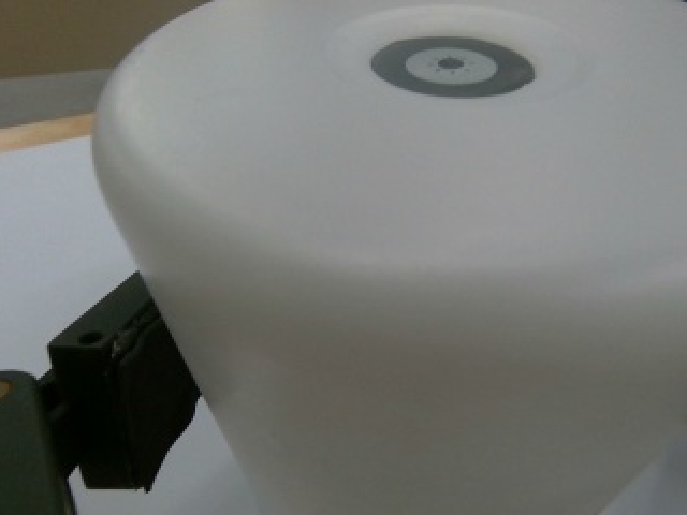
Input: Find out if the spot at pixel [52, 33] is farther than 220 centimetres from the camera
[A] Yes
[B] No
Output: [B] No
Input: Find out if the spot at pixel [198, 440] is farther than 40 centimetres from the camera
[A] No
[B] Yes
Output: [A] No
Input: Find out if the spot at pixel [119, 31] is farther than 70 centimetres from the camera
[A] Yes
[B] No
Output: [A] Yes
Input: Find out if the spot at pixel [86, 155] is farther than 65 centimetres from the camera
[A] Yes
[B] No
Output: [B] No
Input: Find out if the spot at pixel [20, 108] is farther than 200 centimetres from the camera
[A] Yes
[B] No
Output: [B] No
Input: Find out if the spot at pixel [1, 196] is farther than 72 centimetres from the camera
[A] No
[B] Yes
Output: [A] No
